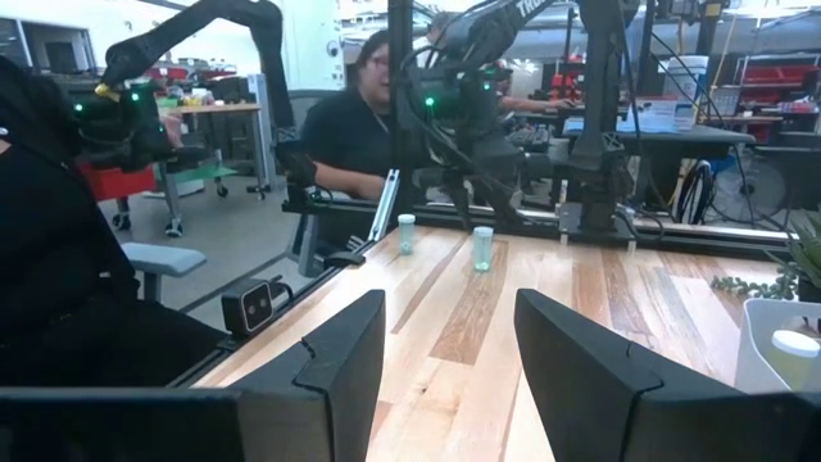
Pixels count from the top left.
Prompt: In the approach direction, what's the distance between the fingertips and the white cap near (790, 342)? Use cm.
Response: Only counting the approach direction, the white cap near (790, 342) is forward of the fingertip plane by 17.1 cm.

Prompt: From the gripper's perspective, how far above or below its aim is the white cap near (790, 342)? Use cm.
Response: In the gripper's frame, the white cap near (790, 342) sits relative to its pointing line, up or down, at 13.2 cm down.

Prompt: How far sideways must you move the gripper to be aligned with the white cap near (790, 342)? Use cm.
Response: In the left-right direction, the white cap near (790, 342) is displaced from the claw by 27.8 cm to the right.

